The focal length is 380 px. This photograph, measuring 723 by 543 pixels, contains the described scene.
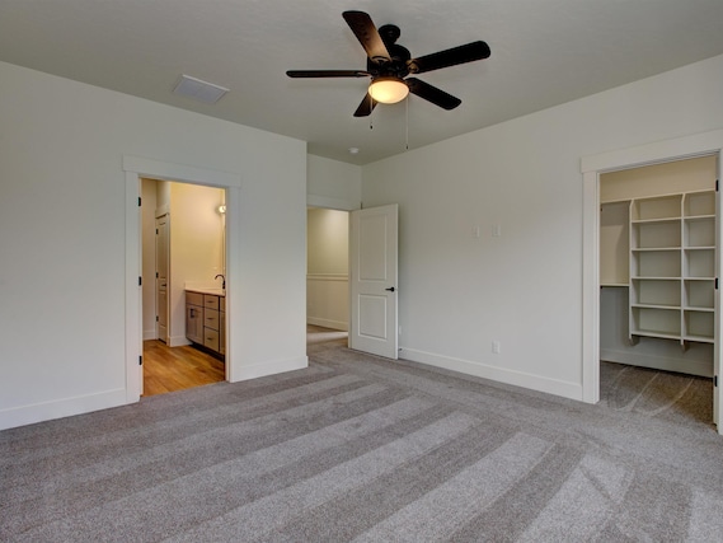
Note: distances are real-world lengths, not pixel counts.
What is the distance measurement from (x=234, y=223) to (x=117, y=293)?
1.24 metres

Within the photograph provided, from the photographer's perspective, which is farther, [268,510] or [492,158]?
[492,158]

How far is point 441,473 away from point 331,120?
3.28m

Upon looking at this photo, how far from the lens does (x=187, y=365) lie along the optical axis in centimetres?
472

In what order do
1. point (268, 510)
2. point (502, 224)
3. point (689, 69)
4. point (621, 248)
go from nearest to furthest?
point (268, 510) → point (689, 69) → point (502, 224) → point (621, 248)

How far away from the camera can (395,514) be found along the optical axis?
72.0 inches

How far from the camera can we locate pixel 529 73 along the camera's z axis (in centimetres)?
286

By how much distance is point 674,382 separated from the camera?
3808 mm

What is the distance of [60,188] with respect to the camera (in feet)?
10.3

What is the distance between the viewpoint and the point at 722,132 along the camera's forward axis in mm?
2578

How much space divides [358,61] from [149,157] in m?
2.11

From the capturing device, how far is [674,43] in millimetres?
2454

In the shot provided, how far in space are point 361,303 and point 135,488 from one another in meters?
3.62

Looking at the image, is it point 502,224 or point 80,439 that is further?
point 502,224

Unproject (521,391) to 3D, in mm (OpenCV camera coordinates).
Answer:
(1561, 1161, 3598)

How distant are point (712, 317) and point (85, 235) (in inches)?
245

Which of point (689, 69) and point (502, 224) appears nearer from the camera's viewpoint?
point (689, 69)

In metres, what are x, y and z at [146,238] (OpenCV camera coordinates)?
(-3.57, -0.55, 6.48)

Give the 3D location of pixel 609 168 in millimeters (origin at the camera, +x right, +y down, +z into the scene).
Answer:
(2115, -877, 3120)

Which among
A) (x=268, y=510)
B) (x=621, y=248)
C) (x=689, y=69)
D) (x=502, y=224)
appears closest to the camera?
(x=268, y=510)

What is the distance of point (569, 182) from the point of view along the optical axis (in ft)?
11.1

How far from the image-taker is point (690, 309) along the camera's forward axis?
390 centimetres

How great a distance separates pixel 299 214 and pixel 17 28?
8.71 ft
